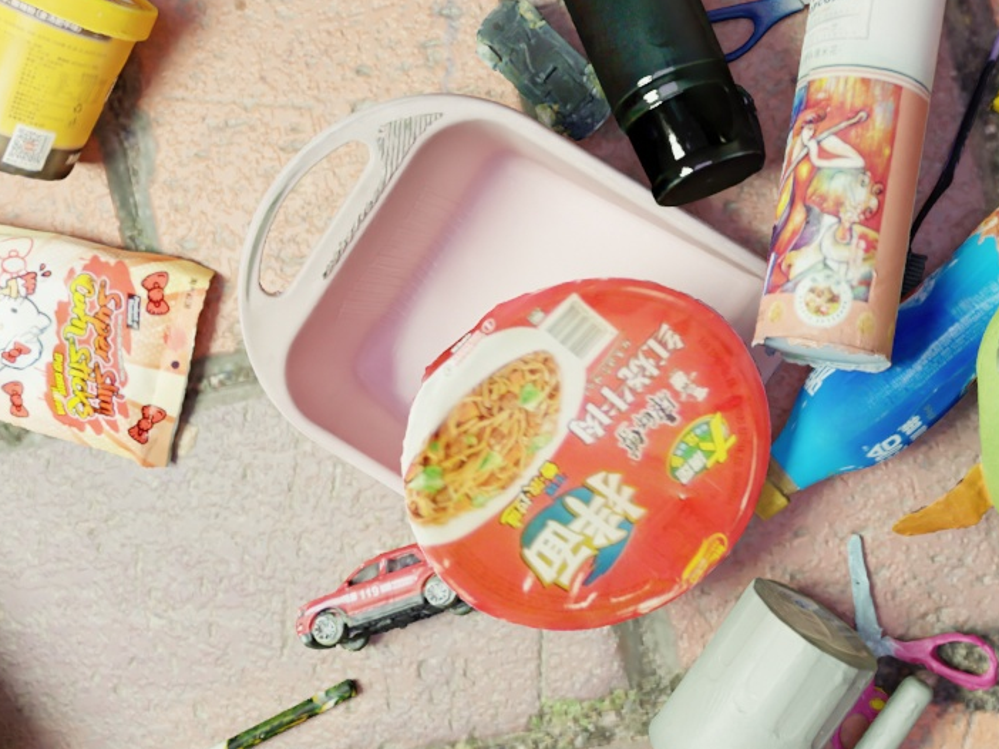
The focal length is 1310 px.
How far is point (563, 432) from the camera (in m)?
0.646
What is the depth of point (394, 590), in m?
0.734
